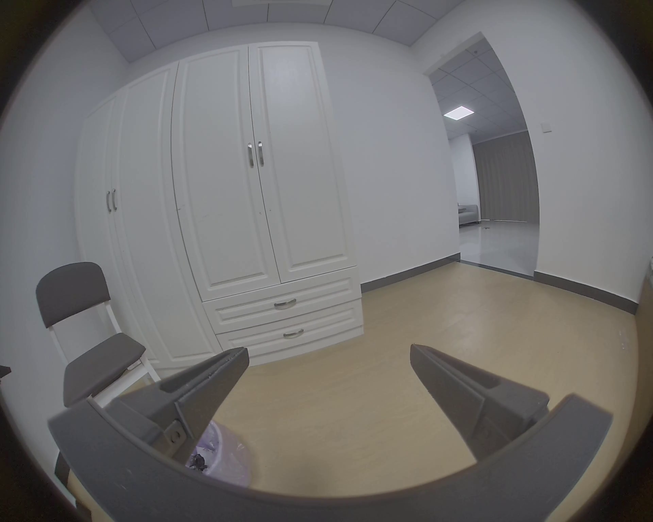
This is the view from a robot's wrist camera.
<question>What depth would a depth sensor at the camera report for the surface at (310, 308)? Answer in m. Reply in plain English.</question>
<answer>About 0.88m from the camera.</answer>
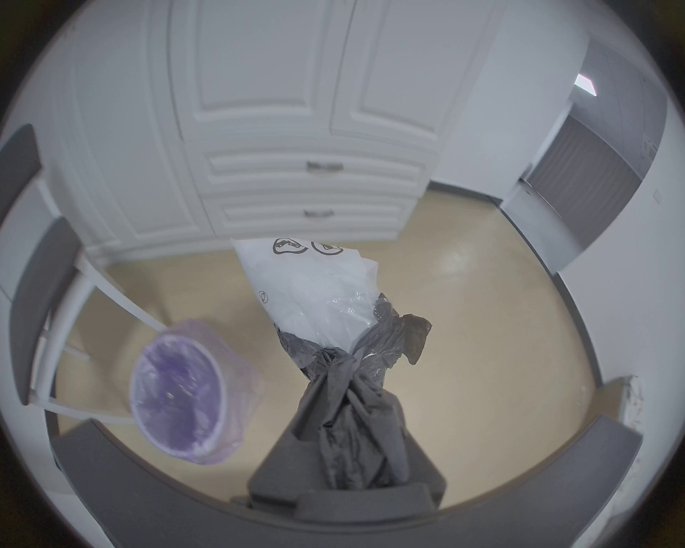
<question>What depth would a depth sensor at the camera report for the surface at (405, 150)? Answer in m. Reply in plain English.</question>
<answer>About 0.50m from the camera.</answer>
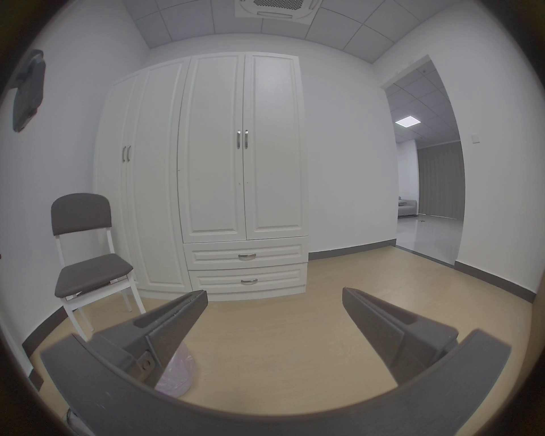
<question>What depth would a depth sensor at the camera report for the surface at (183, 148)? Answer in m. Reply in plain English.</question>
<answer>About 0.74m from the camera.</answer>
